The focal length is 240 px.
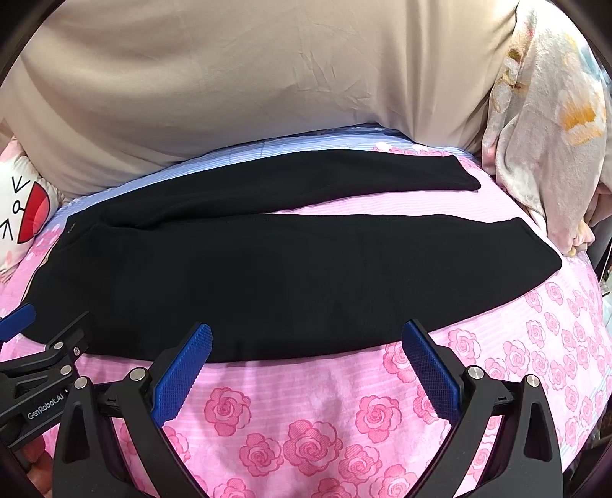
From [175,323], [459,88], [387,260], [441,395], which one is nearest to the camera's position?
[441,395]

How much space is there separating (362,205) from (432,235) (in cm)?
10.3

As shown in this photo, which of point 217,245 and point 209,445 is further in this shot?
point 217,245

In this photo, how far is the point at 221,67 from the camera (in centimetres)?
29.2

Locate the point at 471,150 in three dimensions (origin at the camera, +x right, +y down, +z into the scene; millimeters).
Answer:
(398, -259, 419)

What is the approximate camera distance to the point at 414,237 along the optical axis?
0.902ft

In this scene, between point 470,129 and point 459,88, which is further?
point 470,129

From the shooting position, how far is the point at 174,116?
0.347m

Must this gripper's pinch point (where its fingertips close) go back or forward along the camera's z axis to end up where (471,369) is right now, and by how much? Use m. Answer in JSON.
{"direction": "back", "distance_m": 0.065}

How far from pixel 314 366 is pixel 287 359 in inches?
1.07

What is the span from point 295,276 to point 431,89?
17.69 inches

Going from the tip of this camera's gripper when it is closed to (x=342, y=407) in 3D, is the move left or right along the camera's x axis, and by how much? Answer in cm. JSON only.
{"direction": "right", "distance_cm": 3.2}

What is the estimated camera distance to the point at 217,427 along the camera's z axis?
0.533ft

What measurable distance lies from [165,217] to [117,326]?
172 mm

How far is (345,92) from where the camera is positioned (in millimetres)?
370

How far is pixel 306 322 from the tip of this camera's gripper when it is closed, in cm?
9.6

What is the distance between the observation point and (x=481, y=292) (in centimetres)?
23.1

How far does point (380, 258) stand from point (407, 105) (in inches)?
13.97

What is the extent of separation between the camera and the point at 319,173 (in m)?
0.350

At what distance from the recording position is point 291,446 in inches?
6.05

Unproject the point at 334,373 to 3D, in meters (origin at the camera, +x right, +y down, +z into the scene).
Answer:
(0.026, 0.106, 0.199)

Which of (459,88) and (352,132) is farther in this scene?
(352,132)

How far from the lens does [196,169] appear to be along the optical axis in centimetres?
44.8

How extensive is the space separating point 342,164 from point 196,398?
0.380 m

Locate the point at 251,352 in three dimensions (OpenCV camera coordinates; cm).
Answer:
(-5.1, 8.9, 20.6)

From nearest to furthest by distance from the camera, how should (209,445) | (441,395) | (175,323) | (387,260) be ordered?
1. (441,395)
2. (209,445)
3. (175,323)
4. (387,260)

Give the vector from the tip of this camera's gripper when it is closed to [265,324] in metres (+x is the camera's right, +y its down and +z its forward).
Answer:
(-0.040, 0.027, 0.091)
